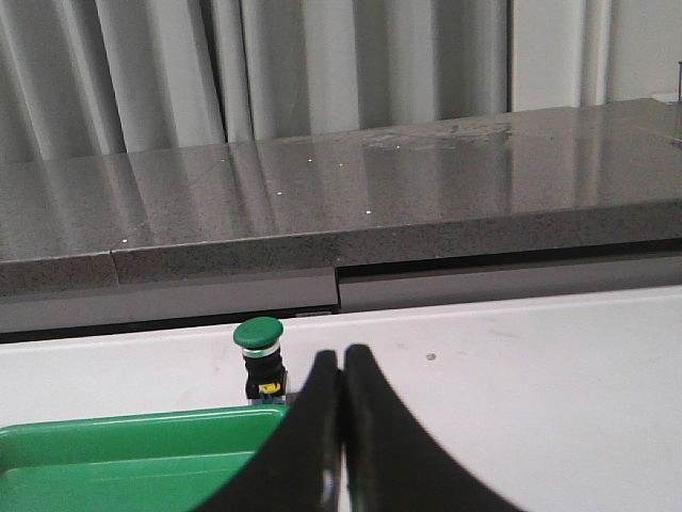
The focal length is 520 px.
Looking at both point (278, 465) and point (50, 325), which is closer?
point (278, 465)

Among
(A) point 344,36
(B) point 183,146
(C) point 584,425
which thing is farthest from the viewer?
(B) point 183,146

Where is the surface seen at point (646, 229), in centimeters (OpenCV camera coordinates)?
(29.9, -1.3, 51.3)

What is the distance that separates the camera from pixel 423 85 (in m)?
1.099

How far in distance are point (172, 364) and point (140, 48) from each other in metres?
0.829

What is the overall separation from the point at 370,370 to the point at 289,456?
0.098 feet

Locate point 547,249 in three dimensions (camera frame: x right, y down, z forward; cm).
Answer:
(21.3, 0.5, 53.7)

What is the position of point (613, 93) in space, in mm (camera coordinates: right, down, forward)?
(544, -296, 1045)

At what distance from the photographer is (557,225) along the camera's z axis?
1.687ft

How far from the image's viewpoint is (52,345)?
573 millimetres

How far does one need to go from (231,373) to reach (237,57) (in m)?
0.779

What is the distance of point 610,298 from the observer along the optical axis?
1.756ft

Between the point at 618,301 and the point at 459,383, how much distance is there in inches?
8.30

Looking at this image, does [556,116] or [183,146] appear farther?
[183,146]

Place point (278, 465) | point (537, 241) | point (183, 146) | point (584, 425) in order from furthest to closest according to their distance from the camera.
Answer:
point (183, 146), point (537, 241), point (584, 425), point (278, 465)

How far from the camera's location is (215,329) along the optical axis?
22.38 inches

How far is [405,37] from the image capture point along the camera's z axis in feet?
3.566

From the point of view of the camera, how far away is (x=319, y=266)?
540 mm

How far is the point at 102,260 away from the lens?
1.776 feet

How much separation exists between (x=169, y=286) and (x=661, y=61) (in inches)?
39.53

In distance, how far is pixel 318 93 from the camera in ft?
3.709

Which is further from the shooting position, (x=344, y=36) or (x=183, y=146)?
(x=183, y=146)

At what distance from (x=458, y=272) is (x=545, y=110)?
65.9 cm
